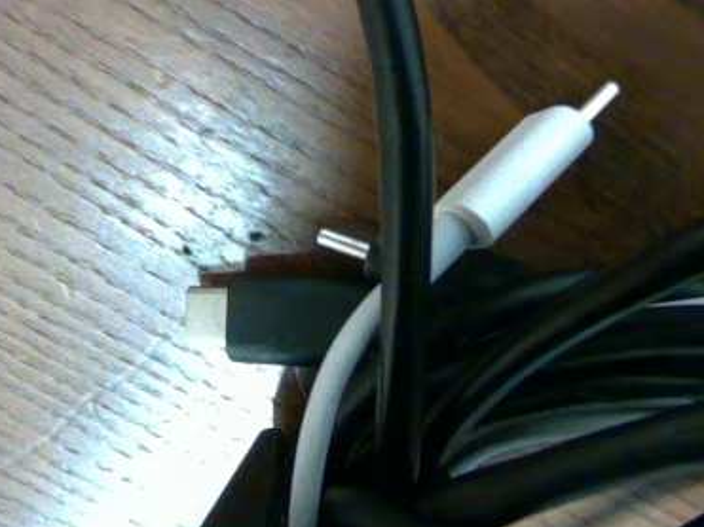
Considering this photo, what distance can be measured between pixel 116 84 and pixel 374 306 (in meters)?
0.043

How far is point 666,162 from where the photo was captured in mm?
74

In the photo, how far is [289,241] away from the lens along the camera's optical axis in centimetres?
8.4

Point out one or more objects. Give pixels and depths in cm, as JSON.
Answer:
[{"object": "protruding white plug", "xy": [522, 163], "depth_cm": 7.1}]

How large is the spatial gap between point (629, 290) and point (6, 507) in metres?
0.112

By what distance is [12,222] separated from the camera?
88mm

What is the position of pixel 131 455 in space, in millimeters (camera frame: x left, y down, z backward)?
(37, 32, -103)

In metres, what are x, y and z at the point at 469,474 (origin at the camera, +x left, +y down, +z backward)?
(-0.013, 0.023, -0.068)

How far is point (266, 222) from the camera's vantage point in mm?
83

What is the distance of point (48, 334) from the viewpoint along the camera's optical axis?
95 mm

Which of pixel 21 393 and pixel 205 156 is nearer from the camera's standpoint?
pixel 205 156

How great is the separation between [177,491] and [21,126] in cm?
6.4

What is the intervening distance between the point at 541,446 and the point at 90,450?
0.239 ft

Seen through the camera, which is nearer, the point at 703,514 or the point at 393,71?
the point at 393,71

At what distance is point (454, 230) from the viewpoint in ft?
0.240

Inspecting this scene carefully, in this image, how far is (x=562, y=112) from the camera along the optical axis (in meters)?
0.072

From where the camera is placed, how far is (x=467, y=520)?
2.55 inches

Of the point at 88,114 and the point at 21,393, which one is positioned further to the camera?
the point at 21,393
